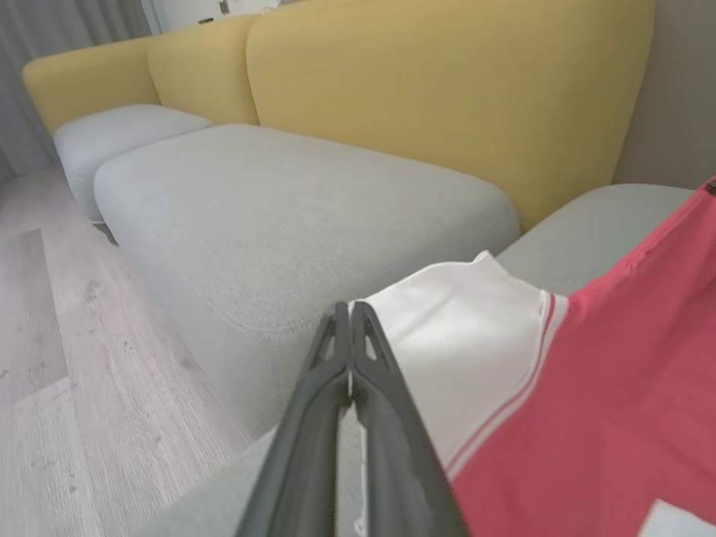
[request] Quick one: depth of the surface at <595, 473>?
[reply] 20.3 cm.
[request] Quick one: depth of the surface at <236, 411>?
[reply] 49.0 cm.
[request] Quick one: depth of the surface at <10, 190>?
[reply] 212.7 cm.
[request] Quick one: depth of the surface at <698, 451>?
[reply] 20.7 cm.
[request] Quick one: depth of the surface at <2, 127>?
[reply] 229.3 cm.
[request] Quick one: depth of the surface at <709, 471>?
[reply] 19.6 cm.
